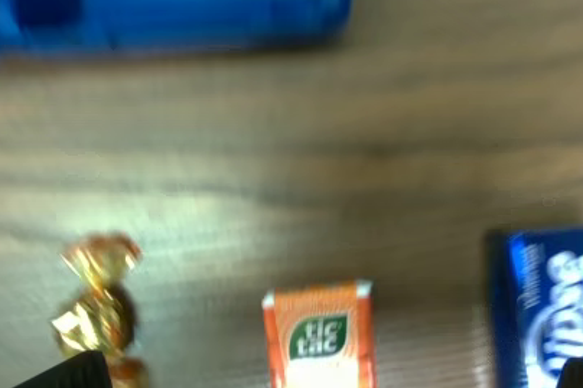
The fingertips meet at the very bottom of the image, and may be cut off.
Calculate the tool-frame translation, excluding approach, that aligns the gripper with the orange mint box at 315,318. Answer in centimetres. left: 0.7 / down: 2.9
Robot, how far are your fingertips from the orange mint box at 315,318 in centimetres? 6.4
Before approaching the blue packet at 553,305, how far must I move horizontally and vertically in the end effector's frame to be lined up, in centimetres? right: 7.4 / down: 2.4
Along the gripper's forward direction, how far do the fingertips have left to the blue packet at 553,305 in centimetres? 6.3
